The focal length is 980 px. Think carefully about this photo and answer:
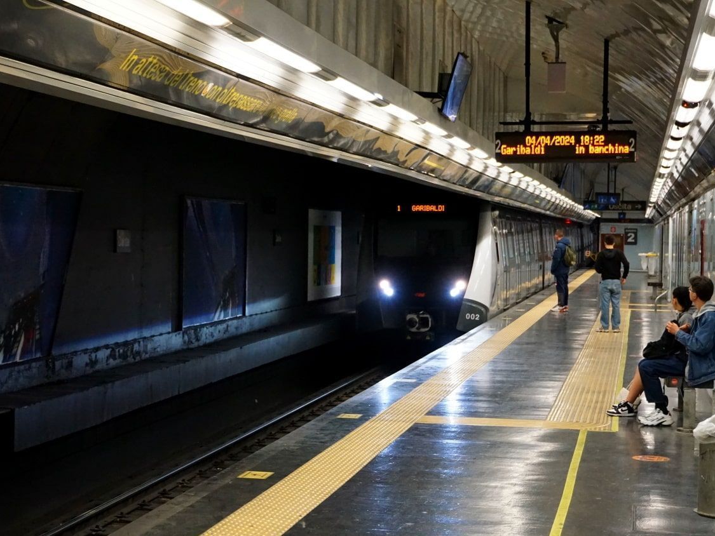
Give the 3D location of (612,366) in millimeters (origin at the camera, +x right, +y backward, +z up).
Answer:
(2779, -10785, -1076)

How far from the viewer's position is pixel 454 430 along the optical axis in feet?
23.8

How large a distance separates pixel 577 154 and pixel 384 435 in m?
7.81

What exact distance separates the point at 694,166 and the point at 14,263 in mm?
7386

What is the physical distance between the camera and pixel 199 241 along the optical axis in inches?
474

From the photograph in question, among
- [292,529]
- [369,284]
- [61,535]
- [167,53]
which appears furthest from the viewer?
[369,284]

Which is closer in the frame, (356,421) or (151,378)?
(356,421)

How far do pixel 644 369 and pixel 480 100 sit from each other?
13.7 metres

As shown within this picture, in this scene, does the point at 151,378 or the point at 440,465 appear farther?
the point at 151,378

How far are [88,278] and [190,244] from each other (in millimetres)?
2278

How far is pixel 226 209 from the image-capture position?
12.9 meters

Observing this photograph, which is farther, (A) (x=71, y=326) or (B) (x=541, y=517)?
(A) (x=71, y=326)

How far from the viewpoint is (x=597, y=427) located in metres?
7.44

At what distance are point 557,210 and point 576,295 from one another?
870cm

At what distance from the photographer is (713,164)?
924 centimetres

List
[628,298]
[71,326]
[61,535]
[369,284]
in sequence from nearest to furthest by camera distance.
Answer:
[61,535]
[71,326]
[369,284]
[628,298]

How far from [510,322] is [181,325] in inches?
252

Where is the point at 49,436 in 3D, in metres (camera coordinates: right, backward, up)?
(-2.54, -7.96, -1.39)

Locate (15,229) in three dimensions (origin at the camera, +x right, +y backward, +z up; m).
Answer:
(-2.98, -8.39, 0.33)

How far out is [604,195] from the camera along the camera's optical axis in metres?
43.1

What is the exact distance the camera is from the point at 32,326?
339 inches

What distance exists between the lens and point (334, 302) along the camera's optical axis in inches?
713

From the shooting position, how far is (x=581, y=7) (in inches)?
499
